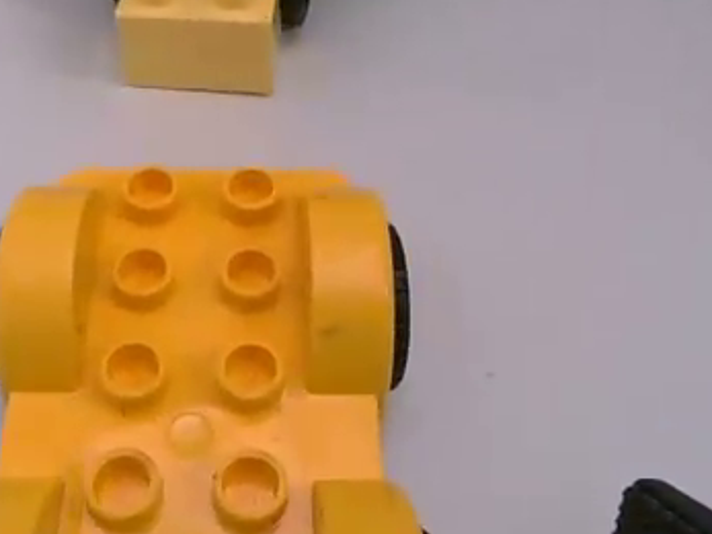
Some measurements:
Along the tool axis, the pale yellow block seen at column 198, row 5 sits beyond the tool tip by 95 millimetres.
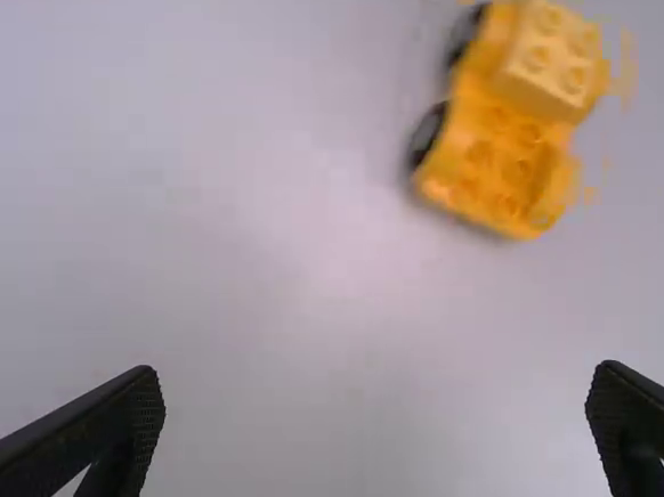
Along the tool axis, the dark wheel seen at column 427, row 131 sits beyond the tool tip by 93 millimetres.
